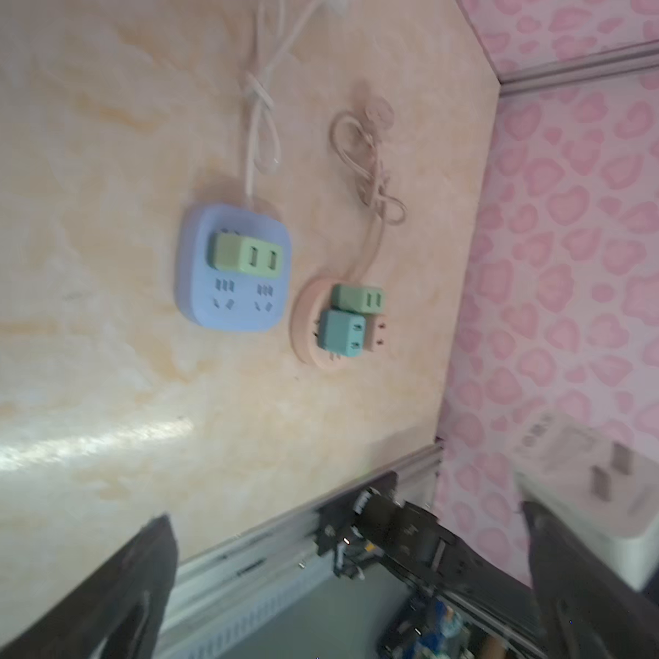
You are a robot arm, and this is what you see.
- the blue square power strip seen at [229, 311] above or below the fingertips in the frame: Above.
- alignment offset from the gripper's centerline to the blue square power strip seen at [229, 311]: Left: 9.9 centimetres / down: 4.1 centimetres.
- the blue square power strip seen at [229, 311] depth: 31.6 centimetres.
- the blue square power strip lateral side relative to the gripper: Left.
